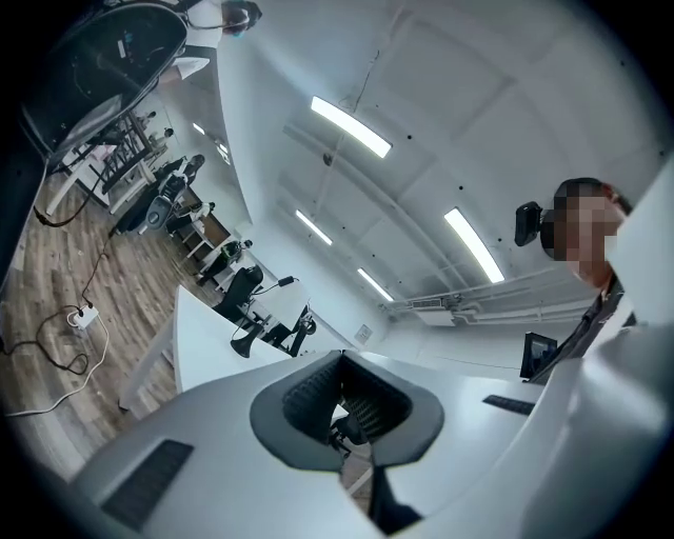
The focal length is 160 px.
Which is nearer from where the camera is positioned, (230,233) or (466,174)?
(466,174)

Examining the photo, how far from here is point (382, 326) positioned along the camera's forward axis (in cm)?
529.0

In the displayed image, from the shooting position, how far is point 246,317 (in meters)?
1.301

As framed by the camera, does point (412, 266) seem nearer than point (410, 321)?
Yes

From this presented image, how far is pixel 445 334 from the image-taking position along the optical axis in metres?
3.316

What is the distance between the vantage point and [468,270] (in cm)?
271.5

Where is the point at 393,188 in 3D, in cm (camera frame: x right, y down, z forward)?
(98.6, -151.9, 265.7)

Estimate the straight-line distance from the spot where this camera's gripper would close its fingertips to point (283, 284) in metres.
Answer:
0.538

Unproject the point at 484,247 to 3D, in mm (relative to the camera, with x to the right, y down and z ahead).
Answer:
(1781, -289, 1546)

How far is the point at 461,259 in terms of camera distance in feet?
8.807

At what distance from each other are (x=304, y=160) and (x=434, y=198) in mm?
2883

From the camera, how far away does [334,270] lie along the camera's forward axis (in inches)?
205.57

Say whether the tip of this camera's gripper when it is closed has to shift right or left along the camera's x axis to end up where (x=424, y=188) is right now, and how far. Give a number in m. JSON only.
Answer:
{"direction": "right", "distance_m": 1.423}

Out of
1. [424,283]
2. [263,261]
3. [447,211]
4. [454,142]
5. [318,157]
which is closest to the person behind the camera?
[454,142]

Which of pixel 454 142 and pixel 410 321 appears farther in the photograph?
pixel 410 321

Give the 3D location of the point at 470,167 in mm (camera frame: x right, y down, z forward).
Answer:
(1865, -1484, 1656)

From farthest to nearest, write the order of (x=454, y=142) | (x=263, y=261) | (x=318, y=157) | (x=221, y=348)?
(x=263, y=261) → (x=318, y=157) → (x=454, y=142) → (x=221, y=348)

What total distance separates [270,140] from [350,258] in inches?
147.83

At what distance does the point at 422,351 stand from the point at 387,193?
3.755 meters

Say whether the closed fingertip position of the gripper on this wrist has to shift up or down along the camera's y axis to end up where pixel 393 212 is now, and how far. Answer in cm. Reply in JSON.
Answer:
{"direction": "up", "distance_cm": 120.1}

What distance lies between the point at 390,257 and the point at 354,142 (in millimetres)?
2636

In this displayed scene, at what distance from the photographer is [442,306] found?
2.987 m

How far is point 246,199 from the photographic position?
12.075ft

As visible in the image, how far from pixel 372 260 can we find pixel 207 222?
541.0 cm

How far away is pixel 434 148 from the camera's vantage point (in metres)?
1.790

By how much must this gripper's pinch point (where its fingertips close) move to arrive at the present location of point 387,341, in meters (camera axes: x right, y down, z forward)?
(1.559, 2.273, 4.802)

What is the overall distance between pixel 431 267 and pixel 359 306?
277.5 centimetres
